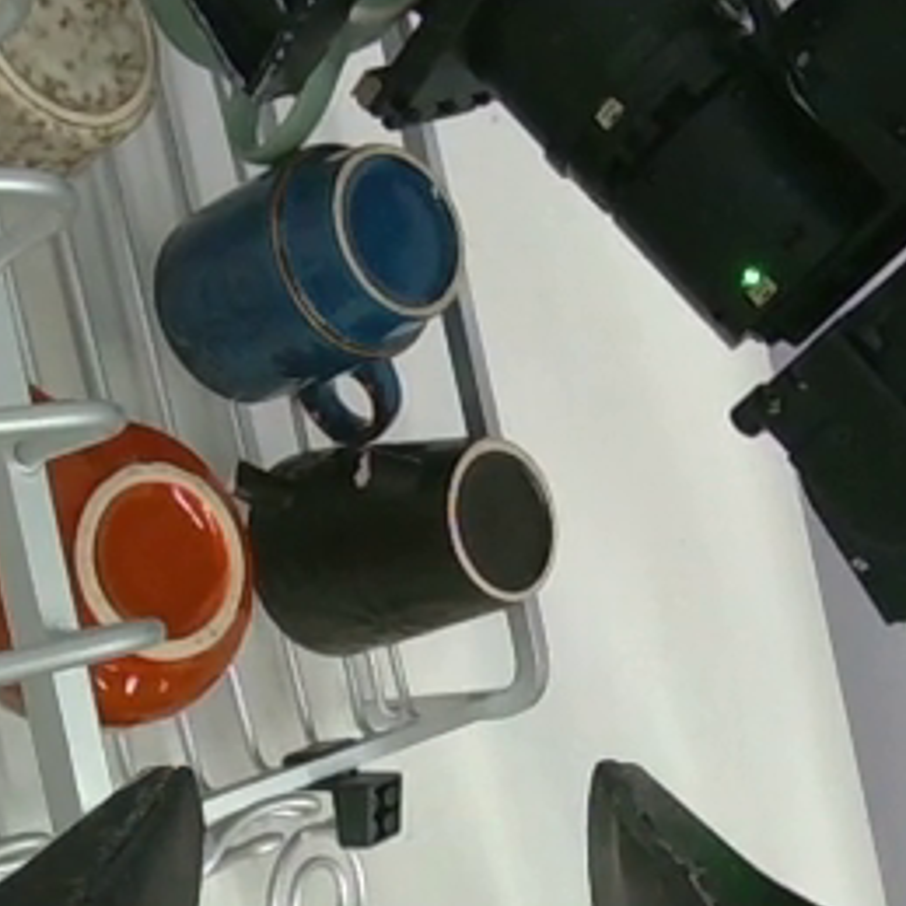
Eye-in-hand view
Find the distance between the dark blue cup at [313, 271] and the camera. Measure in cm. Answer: ~37.7 cm
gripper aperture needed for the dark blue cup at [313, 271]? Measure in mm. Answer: ~77 mm
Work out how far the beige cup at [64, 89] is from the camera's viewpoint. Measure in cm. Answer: ~36.4 cm
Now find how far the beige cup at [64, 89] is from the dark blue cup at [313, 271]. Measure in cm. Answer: ~8.1 cm
